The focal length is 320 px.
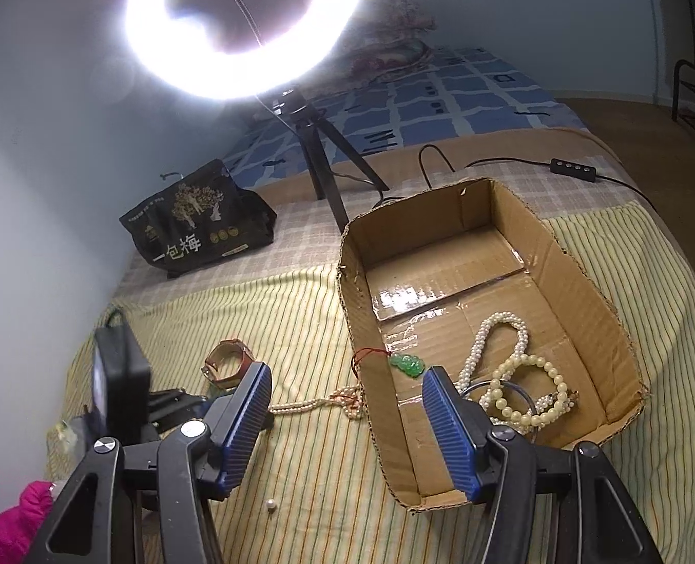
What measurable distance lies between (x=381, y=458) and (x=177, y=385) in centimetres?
29.1

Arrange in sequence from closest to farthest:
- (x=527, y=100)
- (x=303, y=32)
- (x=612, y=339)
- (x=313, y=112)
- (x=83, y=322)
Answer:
(x=612, y=339) < (x=303, y=32) < (x=313, y=112) < (x=83, y=322) < (x=527, y=100)

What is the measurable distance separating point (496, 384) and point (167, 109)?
3.354 ft

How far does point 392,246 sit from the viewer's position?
335 millimetres

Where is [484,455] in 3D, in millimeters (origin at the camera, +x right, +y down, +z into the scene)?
(36, 45, 68)

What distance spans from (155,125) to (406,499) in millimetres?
979

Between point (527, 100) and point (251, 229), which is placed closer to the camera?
point (251, 229)

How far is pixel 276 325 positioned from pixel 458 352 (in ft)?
0.65

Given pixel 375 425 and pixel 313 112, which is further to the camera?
pixel 313 112

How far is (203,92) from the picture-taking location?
0.30 meters

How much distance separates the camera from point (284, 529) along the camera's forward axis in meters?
0.20

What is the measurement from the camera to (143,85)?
630 millimetres

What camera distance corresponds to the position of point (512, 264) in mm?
281

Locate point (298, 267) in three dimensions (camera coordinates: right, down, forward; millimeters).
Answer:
(-62, -18, 399)

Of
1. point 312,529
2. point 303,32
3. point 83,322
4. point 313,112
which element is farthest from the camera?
point 83,322

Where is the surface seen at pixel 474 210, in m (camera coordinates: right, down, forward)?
(0.136, -0.077, 0.314)

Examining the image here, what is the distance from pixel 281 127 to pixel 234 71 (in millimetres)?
693

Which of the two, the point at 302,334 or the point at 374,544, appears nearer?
the point at 374,544

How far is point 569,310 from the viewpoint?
0.691 ft

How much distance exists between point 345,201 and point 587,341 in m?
0.38

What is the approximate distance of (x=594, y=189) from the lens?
308 millimetres

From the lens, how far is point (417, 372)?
0.819 feet

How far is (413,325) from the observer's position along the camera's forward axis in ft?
0.92
